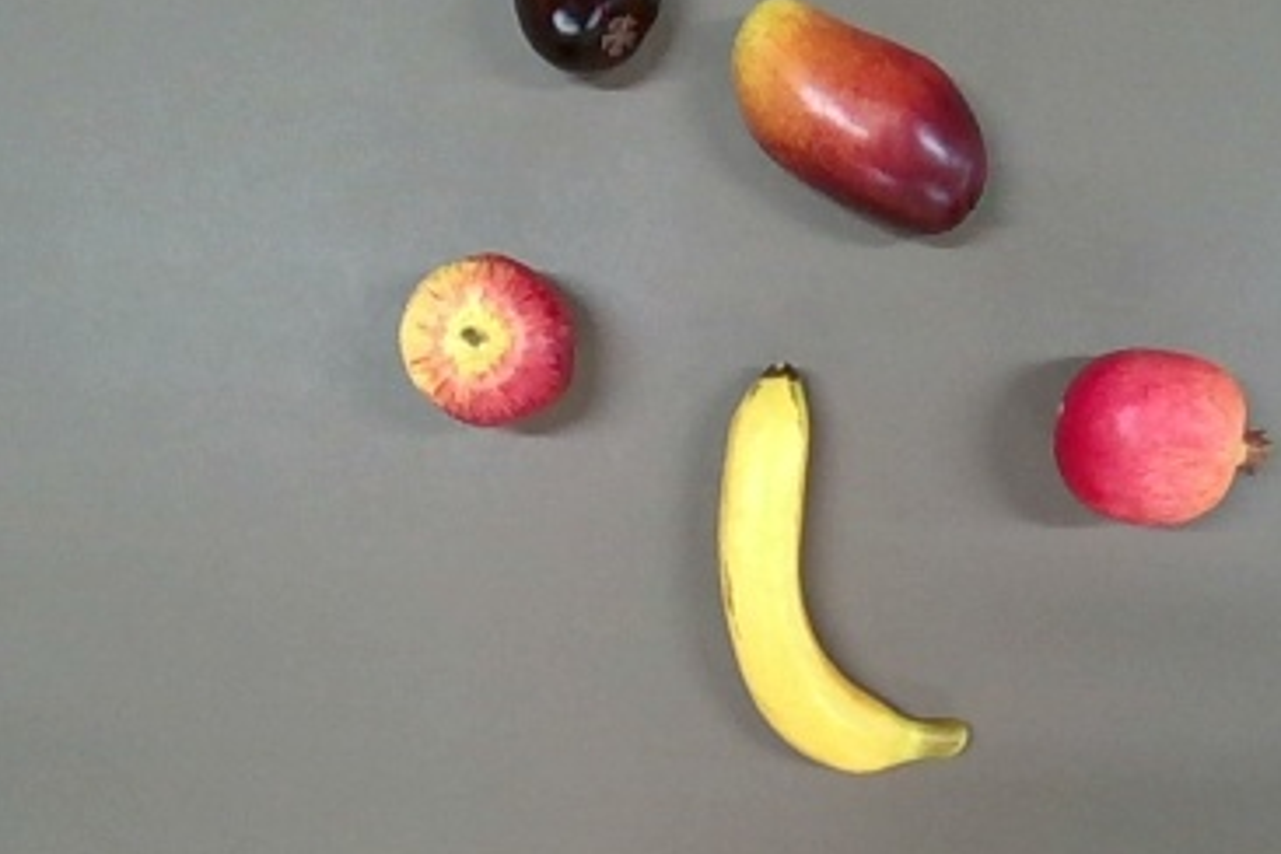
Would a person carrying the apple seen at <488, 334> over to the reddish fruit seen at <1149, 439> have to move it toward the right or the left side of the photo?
right
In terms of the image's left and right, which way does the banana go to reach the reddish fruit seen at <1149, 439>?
right
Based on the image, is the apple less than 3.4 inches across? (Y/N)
Y
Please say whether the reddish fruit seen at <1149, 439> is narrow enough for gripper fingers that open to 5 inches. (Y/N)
Y
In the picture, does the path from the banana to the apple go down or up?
up
